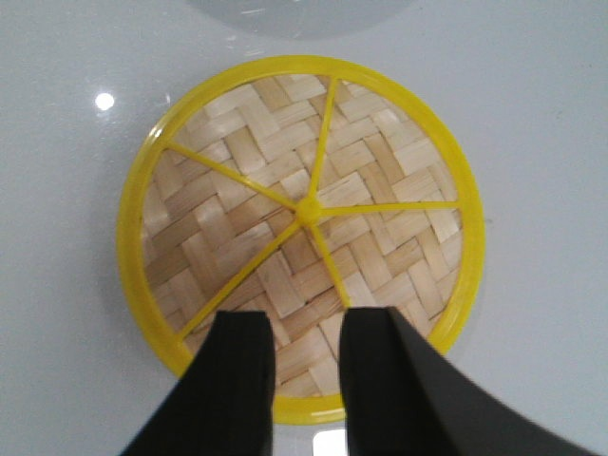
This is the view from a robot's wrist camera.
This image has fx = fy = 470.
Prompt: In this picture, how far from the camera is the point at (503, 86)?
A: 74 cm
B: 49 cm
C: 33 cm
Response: C

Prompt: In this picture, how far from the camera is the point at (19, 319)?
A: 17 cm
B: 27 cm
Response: B

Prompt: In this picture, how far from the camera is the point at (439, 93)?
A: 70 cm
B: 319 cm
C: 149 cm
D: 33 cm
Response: D

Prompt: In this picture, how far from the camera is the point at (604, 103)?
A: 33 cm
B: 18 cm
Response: A

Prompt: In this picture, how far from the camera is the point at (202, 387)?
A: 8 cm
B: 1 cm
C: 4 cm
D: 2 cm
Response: A

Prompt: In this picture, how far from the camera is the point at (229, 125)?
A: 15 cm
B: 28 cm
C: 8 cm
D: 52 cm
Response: B

